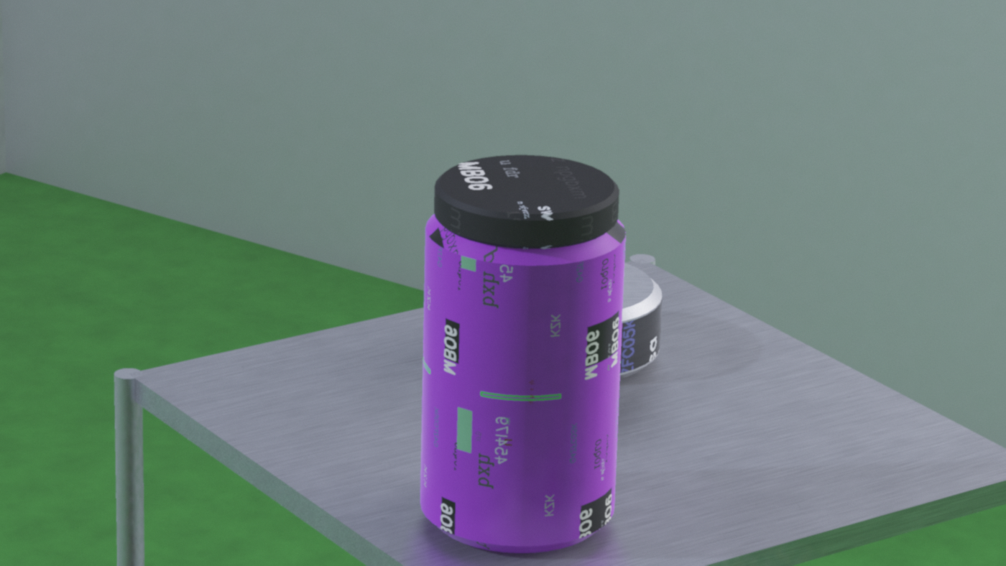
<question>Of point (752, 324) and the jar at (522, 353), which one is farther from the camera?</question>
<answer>point (752, 324)</answer>
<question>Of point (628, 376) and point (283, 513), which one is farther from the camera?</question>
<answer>point (283, 513)</answer>
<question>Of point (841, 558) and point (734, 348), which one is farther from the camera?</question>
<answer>point (841, 558)</answer>
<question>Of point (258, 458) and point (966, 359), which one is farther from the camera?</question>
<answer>point (966, 359)</answer>
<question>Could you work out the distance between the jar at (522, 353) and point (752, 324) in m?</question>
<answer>0.30</answer>
